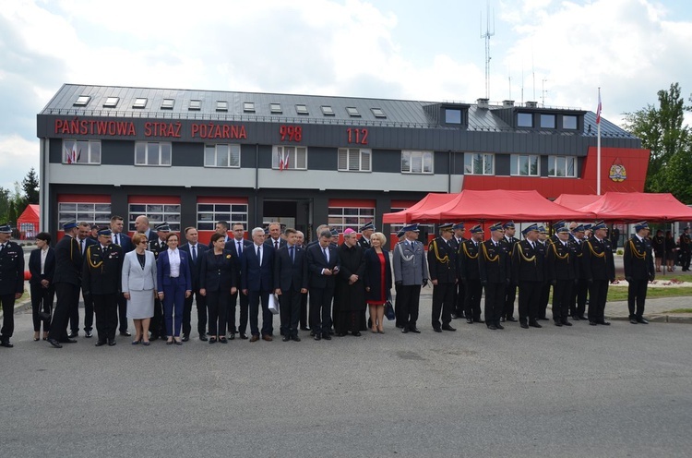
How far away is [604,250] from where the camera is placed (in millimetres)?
12609

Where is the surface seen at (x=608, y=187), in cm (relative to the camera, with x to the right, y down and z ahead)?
(1926, -301, 4481)

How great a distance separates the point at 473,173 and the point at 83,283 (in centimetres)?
3753

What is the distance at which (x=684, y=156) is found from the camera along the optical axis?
46.6 metres

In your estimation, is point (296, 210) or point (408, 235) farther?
point (296, 210)

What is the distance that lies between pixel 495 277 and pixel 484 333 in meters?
1.35

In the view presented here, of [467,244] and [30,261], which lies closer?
[30,261]

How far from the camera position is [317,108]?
1794 inches

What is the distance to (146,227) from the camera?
10805 millimetres

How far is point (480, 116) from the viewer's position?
1903 inches

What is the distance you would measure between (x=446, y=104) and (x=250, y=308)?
37321mm

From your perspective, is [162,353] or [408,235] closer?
[162,353]

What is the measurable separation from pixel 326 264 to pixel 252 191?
1246 inches

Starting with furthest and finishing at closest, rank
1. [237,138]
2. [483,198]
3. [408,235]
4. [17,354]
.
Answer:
[237,138] > [483,198] > [408,235] > [17,354]

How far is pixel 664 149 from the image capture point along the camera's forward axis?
220 ft

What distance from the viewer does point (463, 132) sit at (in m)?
44.1

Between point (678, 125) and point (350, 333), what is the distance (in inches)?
2726

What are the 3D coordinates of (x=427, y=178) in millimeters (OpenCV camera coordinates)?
(5828, -3589, 43594)

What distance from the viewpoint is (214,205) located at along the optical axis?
136ft

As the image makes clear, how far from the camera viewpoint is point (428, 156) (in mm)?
43938

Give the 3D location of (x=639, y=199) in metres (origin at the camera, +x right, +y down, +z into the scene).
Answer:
(11.99, -1.19, 24.92)

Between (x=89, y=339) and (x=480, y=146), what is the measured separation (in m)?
37.4

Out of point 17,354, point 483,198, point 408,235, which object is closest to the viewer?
point 17,354
